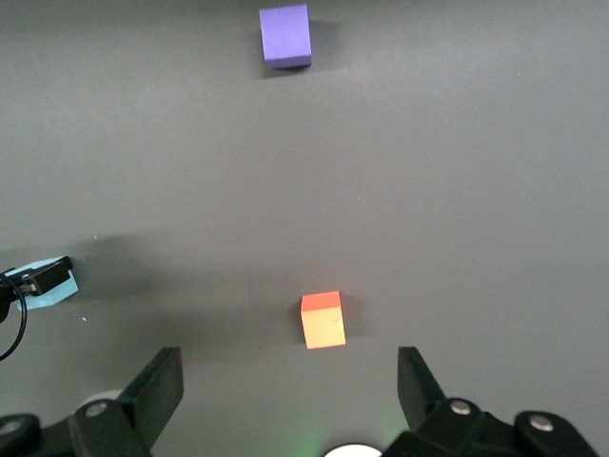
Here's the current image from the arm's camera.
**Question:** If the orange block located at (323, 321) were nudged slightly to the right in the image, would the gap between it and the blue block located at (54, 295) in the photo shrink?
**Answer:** No

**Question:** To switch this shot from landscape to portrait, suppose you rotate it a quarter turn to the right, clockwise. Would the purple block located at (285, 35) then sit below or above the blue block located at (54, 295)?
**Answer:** Below

